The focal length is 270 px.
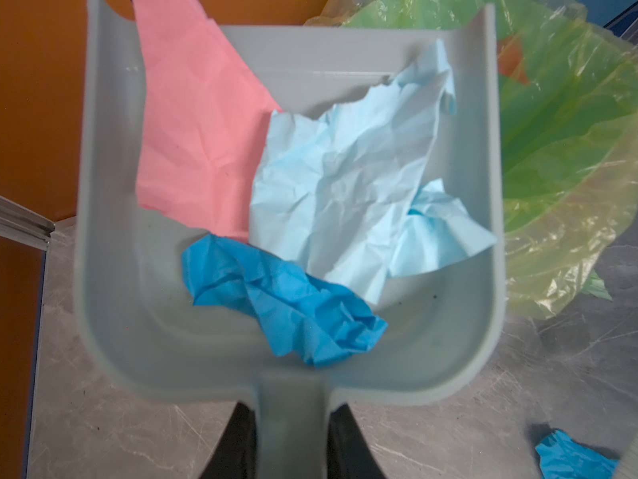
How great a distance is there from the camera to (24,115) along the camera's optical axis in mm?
309

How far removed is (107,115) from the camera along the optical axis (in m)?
0.08

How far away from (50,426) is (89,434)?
66mm

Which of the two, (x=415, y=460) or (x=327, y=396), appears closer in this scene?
(x=327, y=396)

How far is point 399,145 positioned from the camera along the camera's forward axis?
97 mm

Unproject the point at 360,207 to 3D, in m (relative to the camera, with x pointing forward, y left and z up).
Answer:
(0.093, -0.013, 0.010)

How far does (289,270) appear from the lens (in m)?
0.09

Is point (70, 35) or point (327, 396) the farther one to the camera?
point (70, 35)

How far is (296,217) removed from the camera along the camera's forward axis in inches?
3.63

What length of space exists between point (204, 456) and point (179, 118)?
16.64 inches

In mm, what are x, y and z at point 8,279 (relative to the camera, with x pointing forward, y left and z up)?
(406, 532, -64)

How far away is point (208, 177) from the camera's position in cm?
9.0

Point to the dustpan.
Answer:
(117,290)

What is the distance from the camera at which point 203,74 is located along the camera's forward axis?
0.287 ft

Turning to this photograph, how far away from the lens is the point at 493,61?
95 mm

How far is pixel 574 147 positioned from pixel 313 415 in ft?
0.78

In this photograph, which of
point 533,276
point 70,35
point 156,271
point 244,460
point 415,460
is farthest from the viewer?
point 415,460

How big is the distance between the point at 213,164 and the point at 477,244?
9.0 cm
